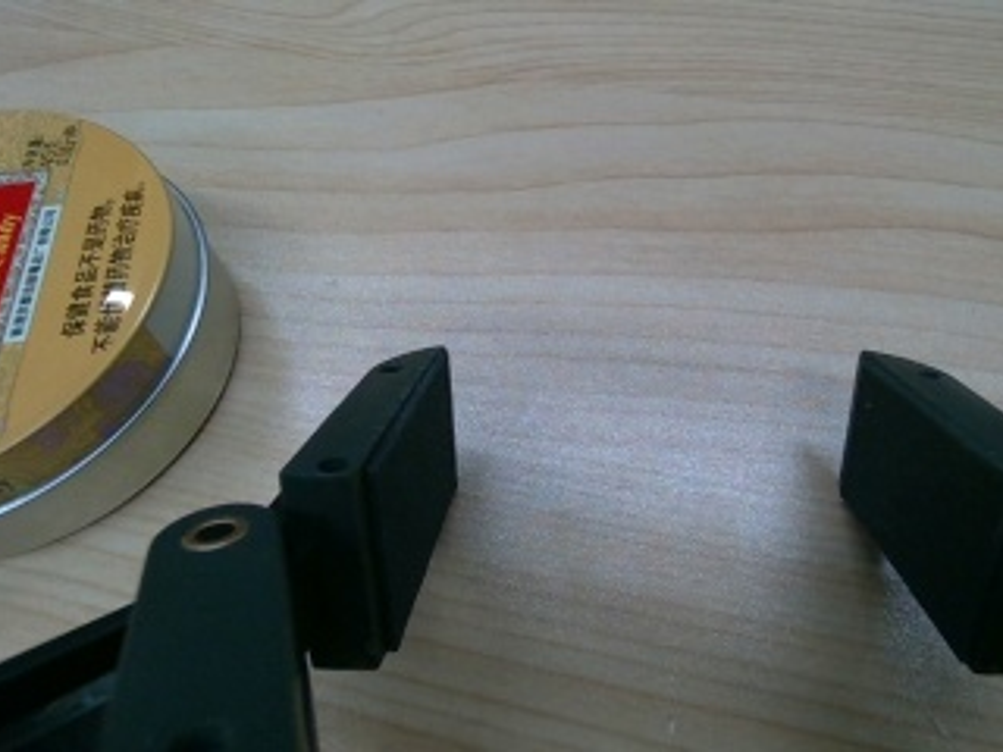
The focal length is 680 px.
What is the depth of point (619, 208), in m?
0.14
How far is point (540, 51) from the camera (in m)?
0.16
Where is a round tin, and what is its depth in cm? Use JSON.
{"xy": [86, 318], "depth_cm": 9.5}
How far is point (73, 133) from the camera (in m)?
0.11
